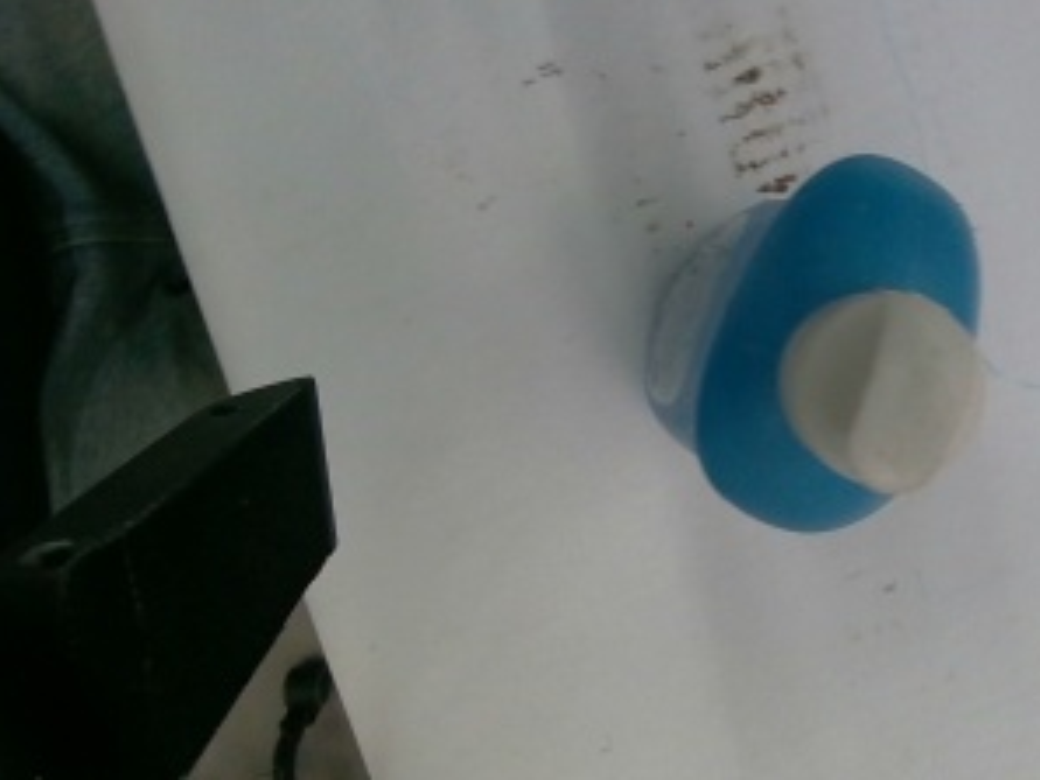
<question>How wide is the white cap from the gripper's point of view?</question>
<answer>31mm.</answer>
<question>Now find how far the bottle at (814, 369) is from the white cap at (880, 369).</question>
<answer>11mm.</answer>
